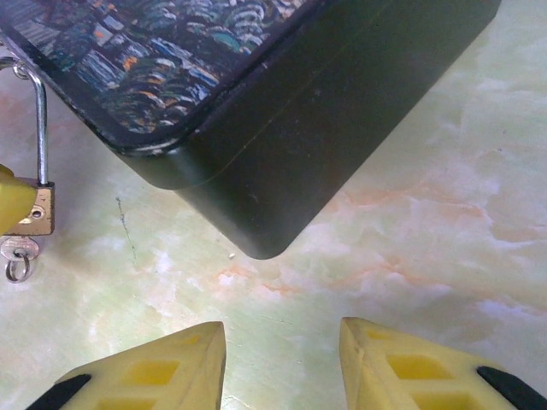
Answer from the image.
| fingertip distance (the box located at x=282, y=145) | 5.3 cm |
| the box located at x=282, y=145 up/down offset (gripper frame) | 4.8 cm up |
